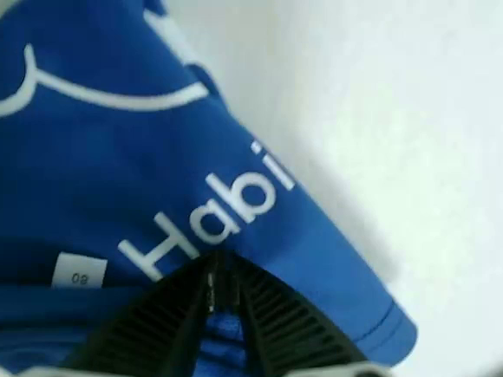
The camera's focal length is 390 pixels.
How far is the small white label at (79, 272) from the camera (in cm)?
12.7
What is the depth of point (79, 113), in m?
0.112
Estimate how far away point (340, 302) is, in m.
0.141
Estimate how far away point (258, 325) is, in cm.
9.6
